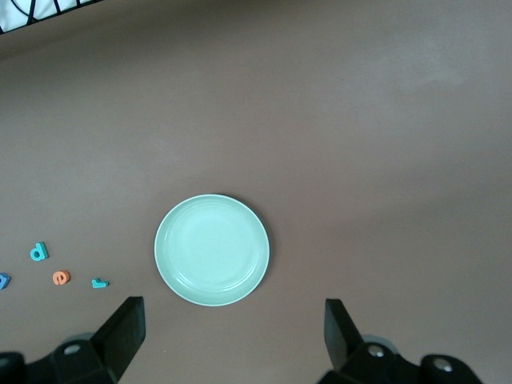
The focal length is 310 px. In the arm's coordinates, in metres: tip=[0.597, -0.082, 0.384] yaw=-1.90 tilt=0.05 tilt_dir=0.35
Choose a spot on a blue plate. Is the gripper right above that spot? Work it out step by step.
Blue plate: at (212, 250)
Going straight down, the gripper lands at: (257, 210)
Gap right in the picture: about -0.080 m
Gap up in the picture: about -0.071 m
Picture right, in the arm's axes = (cos(yaw), sin(yaw)) = (cos(-1.90), sin(-1.90)) = (-0.323, -0.946)
Picture up, in the arm's axes = (-sin(yaw), cos(yaw)) = (0.946, -0.323)
Move = gap right * picture right + gap up * picture up = -0.080 * (-0.323, -0.946) + (-0.071) * (0.946, -0.323) = (-0.041, 0.099) m
Target = tip + move = (0.597, -0.082) + (-0.041, 0.099) = (0.556, 0.017) m
Length of the move = sqrt((-0.041)^2 + 0.099^2) = 0.107 m
Lined up (within 0.02 m)? 0.107 >= 0.02, so no
